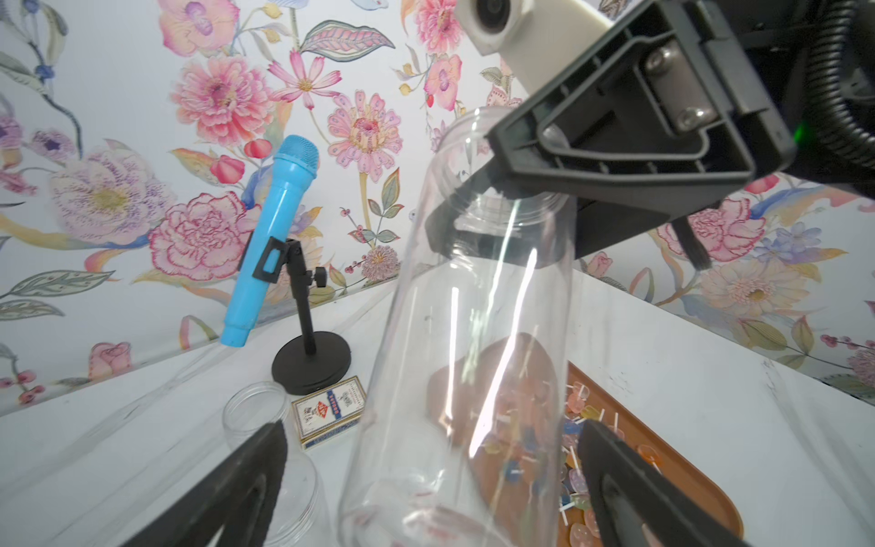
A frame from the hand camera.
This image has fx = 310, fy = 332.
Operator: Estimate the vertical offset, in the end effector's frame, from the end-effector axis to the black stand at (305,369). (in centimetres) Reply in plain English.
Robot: You'd move 23 centimetres down.
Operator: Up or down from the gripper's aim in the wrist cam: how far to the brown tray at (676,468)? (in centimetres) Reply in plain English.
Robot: Looks like 26 centimetres down.
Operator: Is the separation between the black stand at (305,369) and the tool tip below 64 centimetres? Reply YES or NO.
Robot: YES.
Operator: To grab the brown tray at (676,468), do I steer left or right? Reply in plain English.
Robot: Pretty sure it's right.
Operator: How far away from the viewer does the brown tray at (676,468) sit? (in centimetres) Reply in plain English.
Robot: Maybe 35 centimetres.
